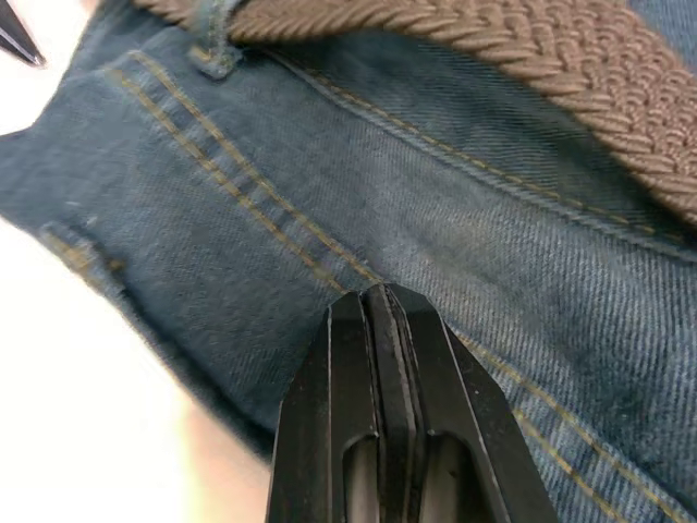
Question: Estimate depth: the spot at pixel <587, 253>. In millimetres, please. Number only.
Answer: 90

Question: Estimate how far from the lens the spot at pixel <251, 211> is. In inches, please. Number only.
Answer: 4.0

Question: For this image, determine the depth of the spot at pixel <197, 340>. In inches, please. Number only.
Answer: 3.7

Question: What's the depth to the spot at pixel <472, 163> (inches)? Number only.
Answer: 4.1

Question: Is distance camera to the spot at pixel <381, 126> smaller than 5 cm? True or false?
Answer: False

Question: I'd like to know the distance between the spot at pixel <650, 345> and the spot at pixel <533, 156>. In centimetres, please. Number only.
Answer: 4.6

